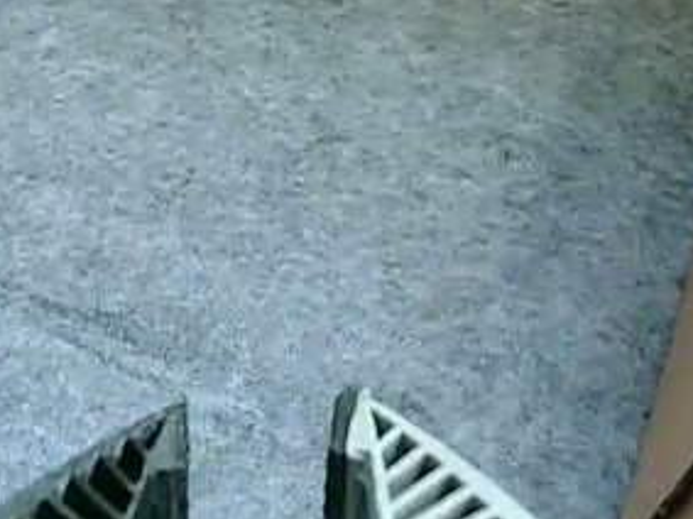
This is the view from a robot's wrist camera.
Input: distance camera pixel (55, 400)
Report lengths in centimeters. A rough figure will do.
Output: 21 cm
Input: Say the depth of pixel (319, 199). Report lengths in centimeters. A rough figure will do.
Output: 26 cm
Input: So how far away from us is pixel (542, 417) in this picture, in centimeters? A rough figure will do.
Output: 23 cm
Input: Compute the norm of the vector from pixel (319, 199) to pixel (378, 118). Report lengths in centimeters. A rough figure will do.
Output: 3 cm
